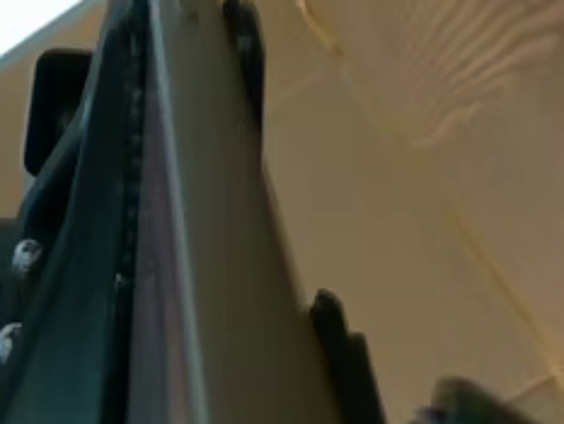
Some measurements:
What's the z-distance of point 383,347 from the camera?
Somewhere near 85.7 centimetres.
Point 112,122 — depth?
Maybe 10.7 centimetres.
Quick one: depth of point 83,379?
Roughly 11.8 centimetres.
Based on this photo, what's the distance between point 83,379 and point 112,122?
I'd say 4.0 centimetres.
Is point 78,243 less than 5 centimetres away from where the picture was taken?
No.
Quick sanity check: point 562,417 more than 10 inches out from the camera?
Yes.
